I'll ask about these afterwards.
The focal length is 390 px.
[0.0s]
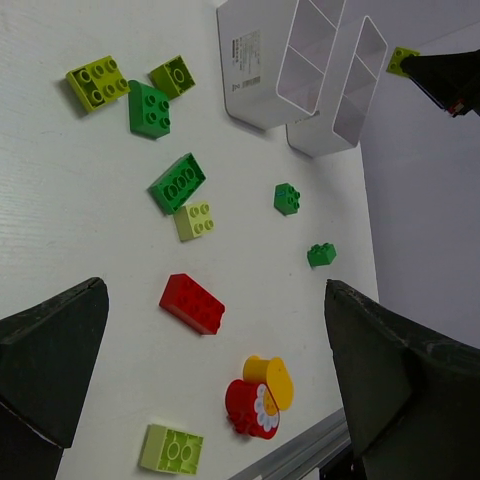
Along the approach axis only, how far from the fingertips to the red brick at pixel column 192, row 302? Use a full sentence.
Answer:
Along the gripper's pointing direction, the red brick at pixel column 192, row 302 lies ahead of the fingertips by 10.3 centimeters.
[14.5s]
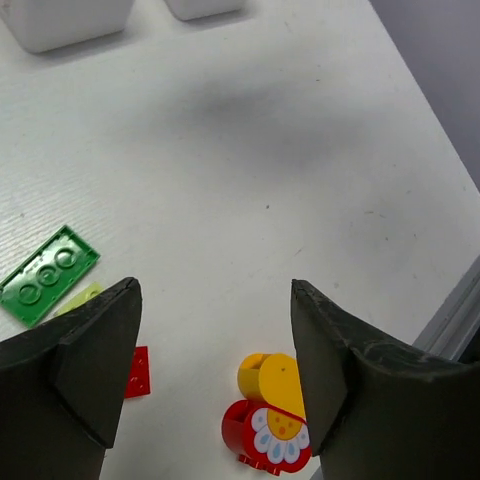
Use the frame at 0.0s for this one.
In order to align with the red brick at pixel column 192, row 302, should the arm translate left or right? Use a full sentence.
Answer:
To reach the red brick at pixel column 192, row 302, the hand has to go left.
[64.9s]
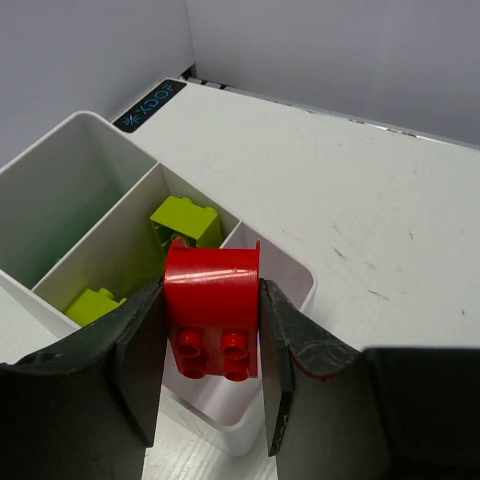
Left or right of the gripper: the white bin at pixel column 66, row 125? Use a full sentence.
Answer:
For alignment with the white bin at pixel column 66, row 125, the direction of travel is left.
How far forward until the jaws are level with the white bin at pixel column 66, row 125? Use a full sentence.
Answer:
In the gripper's forward direction, the gap from the tips to the white bin at pixel column 66, row 125 measures 9.8 centimeters.
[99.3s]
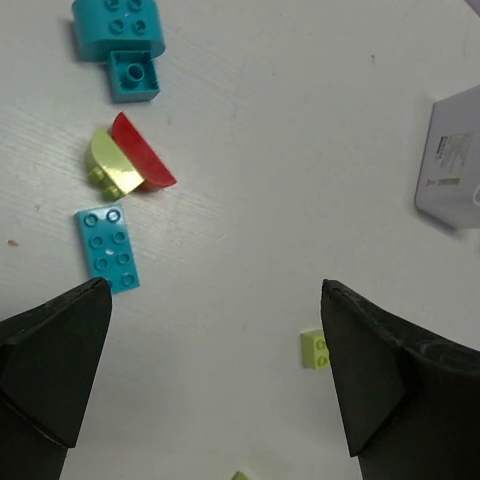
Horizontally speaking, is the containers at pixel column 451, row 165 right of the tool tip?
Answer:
Yes.
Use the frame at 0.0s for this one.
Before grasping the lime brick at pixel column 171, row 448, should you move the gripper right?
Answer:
No.
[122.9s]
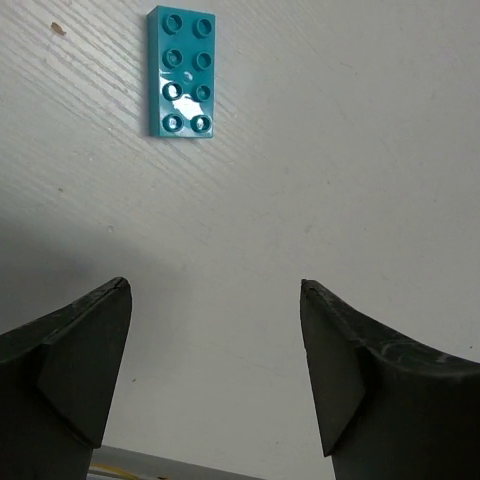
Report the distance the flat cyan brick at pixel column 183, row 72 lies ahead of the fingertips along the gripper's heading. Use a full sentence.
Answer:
The flat cyan brick at pixel column 183, row 72 lies ahead of the gripper tips, along the gripper axis, by 11.6 centimeters.
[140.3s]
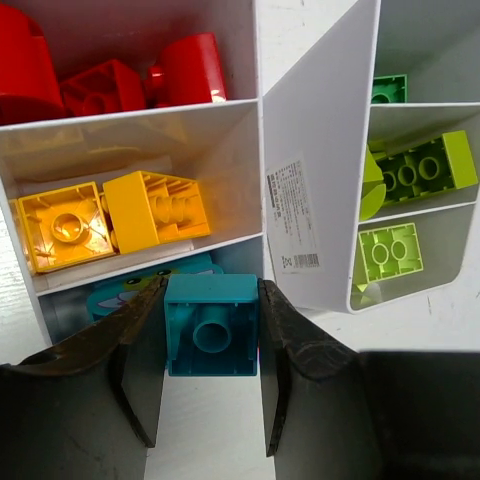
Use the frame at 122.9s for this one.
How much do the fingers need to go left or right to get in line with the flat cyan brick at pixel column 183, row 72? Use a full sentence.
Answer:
In the left-right direction, the flat cyan brick at pixel column 183, row 72 is displaced from the claw by 1.9 centimeters left.
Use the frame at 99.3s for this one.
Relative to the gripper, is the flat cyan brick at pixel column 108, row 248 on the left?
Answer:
Yes.
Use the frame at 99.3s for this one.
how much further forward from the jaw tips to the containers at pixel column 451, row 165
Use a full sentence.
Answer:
The gripper's remaining advance to be level with the containers at pixel column 451, row 165 is 26.1 centimeters.
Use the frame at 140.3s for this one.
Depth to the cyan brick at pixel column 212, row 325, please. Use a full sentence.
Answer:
The camera sees the cyan brick at pixel column 212, row 325 at a depth of 13.8 centimeters.
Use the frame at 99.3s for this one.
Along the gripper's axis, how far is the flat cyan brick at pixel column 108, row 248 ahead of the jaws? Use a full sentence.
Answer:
The approach depth from the fingertips to the flat cyan brick at pixel column 108, row 248 is about 9.5 centimeters.
